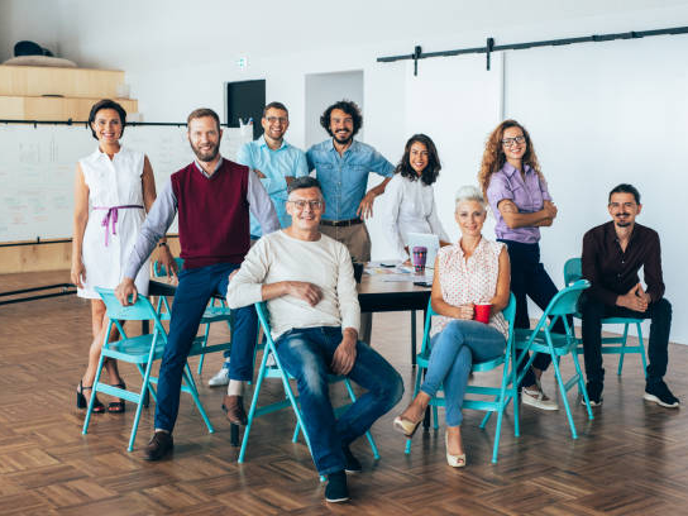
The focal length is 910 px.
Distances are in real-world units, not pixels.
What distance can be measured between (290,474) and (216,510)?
51cm

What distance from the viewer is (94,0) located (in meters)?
13.8

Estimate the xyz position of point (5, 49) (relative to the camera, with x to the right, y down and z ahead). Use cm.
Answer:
(-543, -334, 1473)

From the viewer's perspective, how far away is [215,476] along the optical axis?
163 inches

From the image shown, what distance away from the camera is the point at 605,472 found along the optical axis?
419 cm

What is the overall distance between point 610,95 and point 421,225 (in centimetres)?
247

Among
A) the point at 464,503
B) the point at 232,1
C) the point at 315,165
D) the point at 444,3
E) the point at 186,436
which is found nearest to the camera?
the point at 464,503

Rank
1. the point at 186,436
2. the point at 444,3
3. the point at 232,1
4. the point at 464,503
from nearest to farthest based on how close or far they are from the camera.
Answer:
the point at 464,503 < the point at 186,436 < the point at 444,3 < the point at 232,1

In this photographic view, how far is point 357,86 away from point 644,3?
4.41 metres

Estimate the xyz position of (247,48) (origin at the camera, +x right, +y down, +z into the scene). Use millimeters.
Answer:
(-1204, -2605, 11397)

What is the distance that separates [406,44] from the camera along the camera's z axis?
9392 mm

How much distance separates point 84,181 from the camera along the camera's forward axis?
16.9 feet

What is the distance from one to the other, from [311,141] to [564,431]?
6675 mm

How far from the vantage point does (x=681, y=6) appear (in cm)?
691

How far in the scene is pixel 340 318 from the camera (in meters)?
4.27

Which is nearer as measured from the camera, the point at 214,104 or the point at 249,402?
the point at 249,402

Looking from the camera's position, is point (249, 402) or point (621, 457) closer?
point (621, 457)

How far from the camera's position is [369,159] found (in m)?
6.15

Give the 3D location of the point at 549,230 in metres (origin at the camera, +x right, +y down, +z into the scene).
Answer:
(1.82, -0.24, 8.07)

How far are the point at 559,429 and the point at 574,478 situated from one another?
0.79m

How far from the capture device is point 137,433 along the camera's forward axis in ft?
15.8

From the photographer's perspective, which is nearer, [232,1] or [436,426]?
[436,426]

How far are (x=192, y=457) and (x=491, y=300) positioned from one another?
164 cm
